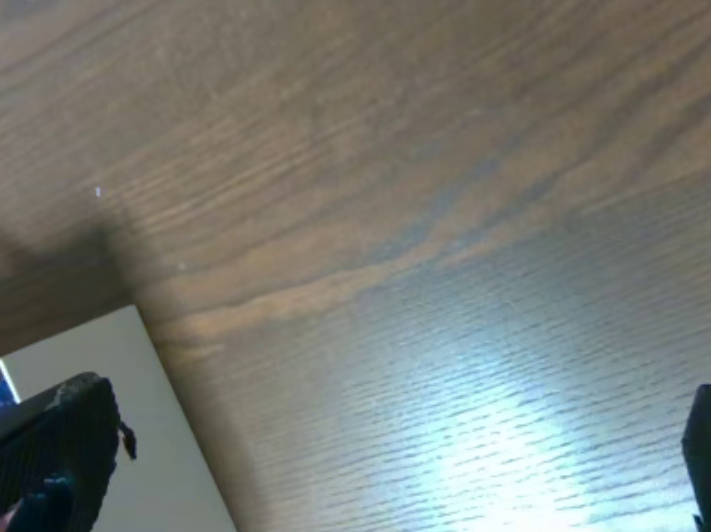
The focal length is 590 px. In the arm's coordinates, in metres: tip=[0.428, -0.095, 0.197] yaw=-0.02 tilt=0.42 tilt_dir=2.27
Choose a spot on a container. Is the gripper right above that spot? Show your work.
Container: at (172, 432)
Going straight down, the gripper lands at: (514, 235)
Error right in the image ≈ -0.198 m
Error up in the image ≈ -0.128 m
Image right, in the arm's axes = (cos(yaw), sin(yaw)) = (cos(-0.02), sin(-0.02)) = (1.000, -0.020)
Image up, in the arm's axes = (-sin(yaw), cos(yaw)) = (0.020, 1.000)
Move = error right * image right + error up * image up = -0.198 * (1.000, -0.020) + (-0.128) * (0.020, 1.000) = (-0.201, -0.124) m
New position = tip + move = (0.428, -0.095) + (-0.201, -0.124) = (0.227, -0.219) m
Length of the move = sqrt((-0.201)^2 + (-0.124)^2) = 0.236 m
Lined up (within 0.02 m)? 0.236 >= 0.02, so no
